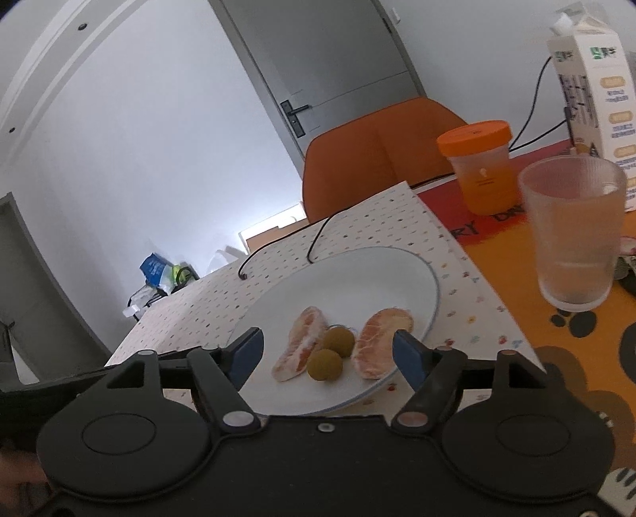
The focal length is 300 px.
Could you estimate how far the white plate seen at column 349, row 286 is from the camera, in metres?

Around 0.314 metres.

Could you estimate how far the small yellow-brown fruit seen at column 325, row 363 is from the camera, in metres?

Around 0.220 metres.

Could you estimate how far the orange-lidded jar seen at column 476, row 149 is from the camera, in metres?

Around 0.293 metres.

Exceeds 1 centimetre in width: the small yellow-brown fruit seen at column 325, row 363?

Yes.

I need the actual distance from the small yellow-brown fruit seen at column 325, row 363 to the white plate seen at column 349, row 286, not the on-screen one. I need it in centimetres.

Around 11.1 centimetres.

